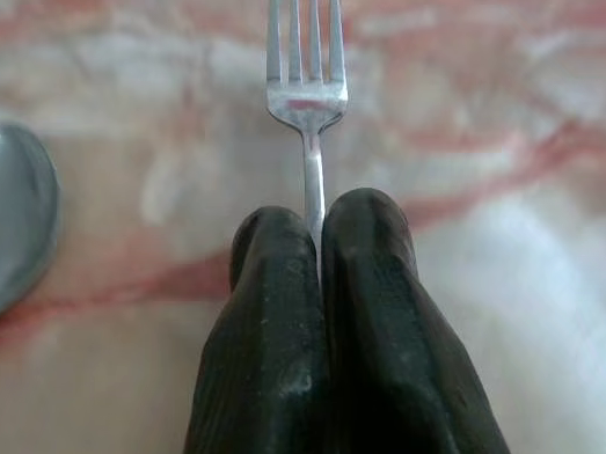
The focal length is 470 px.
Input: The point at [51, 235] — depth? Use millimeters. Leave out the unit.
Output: 130
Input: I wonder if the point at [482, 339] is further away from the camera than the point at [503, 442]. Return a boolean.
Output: true
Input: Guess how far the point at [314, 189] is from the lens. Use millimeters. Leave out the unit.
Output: 127
